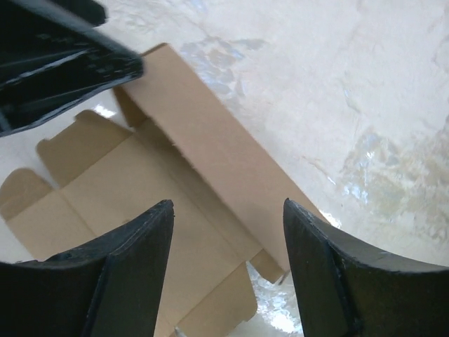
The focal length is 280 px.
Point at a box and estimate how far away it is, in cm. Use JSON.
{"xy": [189, 154], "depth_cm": 18.1}
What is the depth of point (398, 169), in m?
0.295
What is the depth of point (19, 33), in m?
0.117
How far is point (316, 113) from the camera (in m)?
0.297
